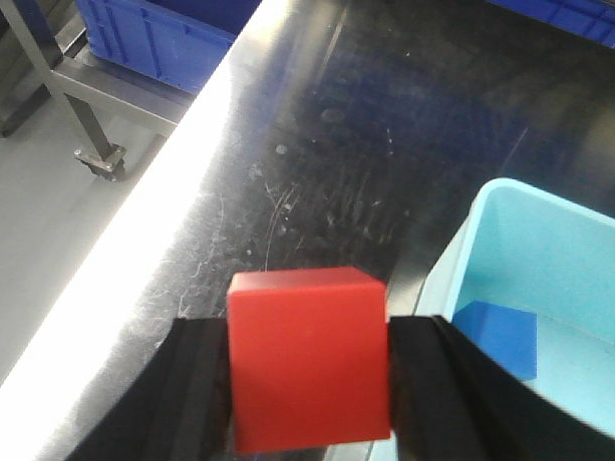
The distance between the lens and the cube @ x=308, y=363 is ten centimetres.
The estimated depth of the spot at pixel x=388, y=179 from the camera is thirty-two centimetres.
Measured from the camera, the farther of the spot at pixel x=56, y=115 and the spot at pixel x=505, y=73 is the spot at pixel x=56, y=115.
Looking through the camera, the spot at pixel x=217, y=435 is about nine centimetres away.
